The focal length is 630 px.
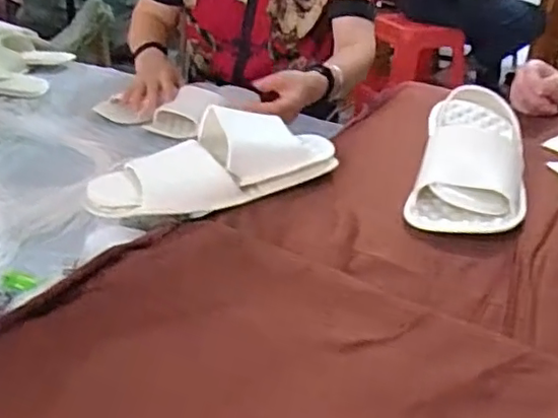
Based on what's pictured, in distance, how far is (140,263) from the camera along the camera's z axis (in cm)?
53.1

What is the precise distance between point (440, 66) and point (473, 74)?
14.8cm

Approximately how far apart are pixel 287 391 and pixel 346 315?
9.4cm

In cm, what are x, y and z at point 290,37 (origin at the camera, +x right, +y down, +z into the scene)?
(2.2, -32.6, 119.6)

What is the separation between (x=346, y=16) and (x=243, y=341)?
830mm

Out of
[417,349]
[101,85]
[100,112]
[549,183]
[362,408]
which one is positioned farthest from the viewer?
[101,85]

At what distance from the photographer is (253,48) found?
1208mm

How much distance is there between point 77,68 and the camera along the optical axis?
4.329 ft

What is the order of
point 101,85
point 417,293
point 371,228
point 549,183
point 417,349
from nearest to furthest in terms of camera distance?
point 417,349, point 417,293, point 371,228, point 549,183, point 101,85

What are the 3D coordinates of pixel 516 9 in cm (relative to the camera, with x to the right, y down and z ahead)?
(97.1, -81.4, 260.4)

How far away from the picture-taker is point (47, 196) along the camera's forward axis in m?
0.839

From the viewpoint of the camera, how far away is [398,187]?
681 millimetres

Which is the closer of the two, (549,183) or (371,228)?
(371,228)

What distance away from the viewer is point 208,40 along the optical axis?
1.233 metres

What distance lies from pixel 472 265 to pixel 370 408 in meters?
0.209

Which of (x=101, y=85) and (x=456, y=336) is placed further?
(x=101, y=85)

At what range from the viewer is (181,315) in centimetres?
46.5

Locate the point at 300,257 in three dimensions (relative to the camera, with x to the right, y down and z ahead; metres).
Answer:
(0.019, 0.042, 0.554)

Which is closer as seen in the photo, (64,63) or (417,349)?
(417,349)

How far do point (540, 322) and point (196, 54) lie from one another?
37.62 inches

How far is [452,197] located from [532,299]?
0.453 ft

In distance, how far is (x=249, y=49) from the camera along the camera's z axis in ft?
3.970

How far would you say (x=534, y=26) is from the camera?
8.816 ft
